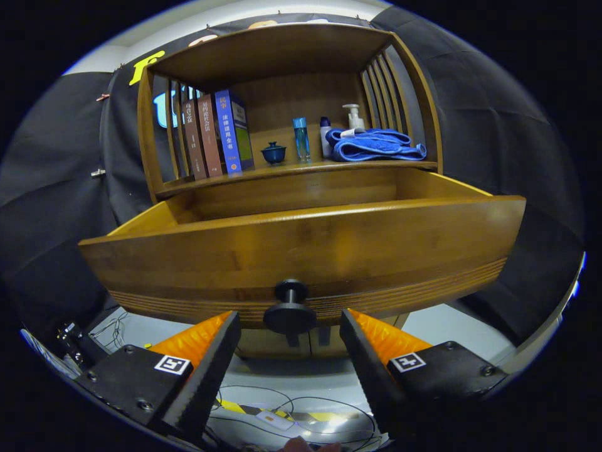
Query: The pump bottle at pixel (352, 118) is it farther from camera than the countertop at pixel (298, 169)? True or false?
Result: True
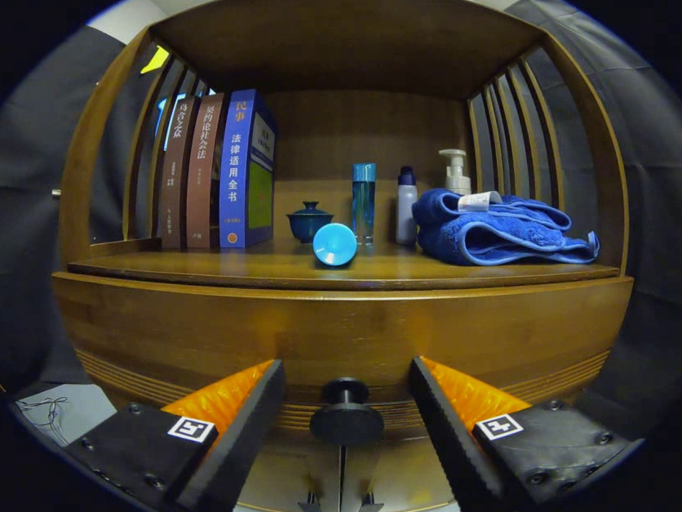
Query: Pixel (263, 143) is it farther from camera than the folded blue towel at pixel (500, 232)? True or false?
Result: True
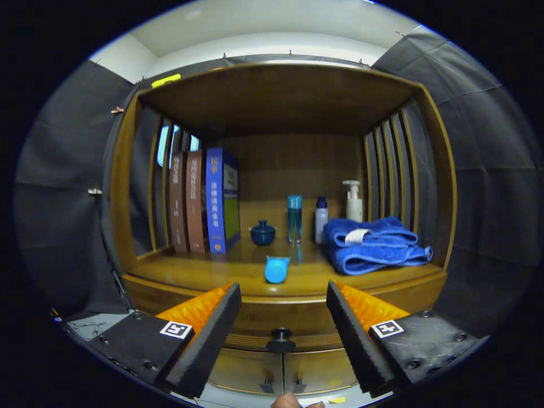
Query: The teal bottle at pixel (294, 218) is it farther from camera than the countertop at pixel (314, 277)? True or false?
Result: True
